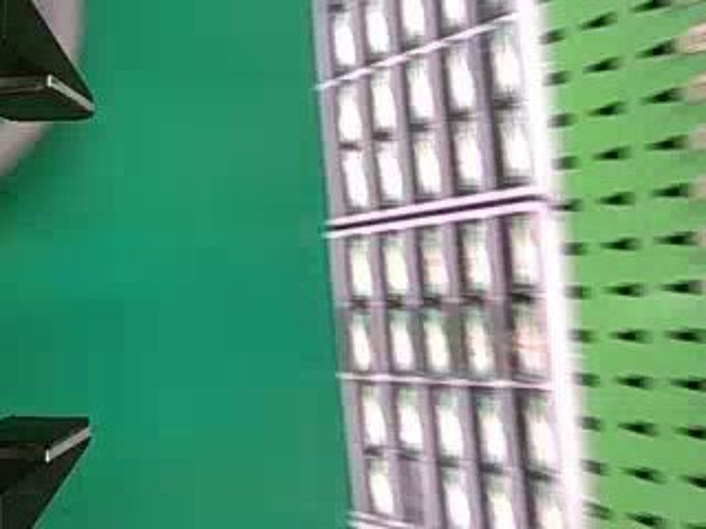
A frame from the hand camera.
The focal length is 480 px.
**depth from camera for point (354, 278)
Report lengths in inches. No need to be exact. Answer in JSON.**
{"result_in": 21}

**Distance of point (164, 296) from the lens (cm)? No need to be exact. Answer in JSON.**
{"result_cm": 37}

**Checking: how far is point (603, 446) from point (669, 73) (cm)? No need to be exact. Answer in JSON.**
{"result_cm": 41}

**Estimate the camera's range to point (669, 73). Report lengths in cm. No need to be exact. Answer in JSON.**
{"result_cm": 52}

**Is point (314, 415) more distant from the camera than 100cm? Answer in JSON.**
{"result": false}

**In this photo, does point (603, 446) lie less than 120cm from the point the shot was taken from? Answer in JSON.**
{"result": true}

